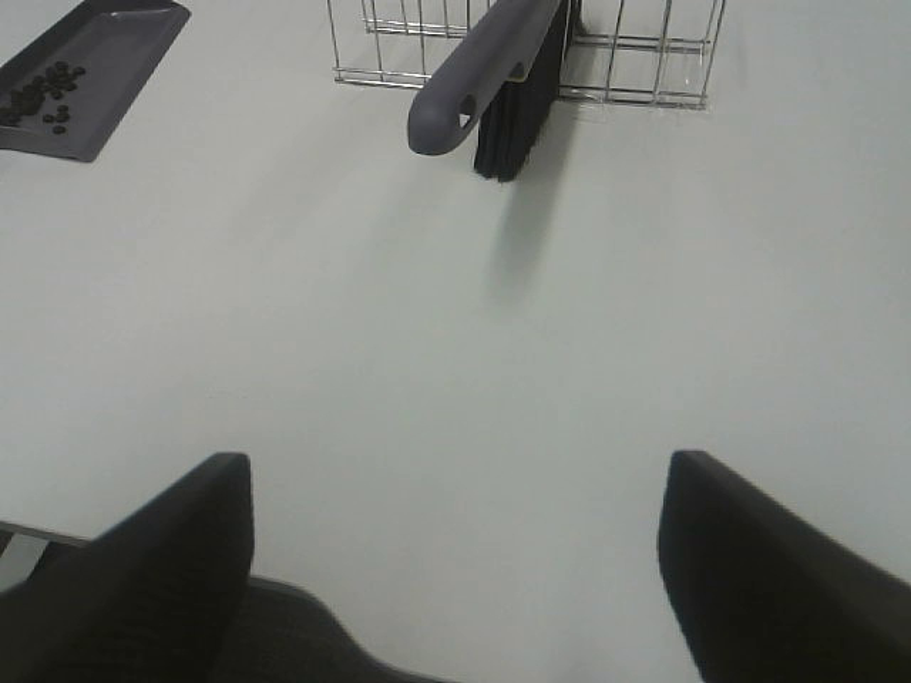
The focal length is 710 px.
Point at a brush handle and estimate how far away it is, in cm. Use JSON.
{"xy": [498, 50], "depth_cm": 37.8}
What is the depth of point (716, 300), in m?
0.431
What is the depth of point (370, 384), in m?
0.403
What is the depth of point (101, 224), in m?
0.493
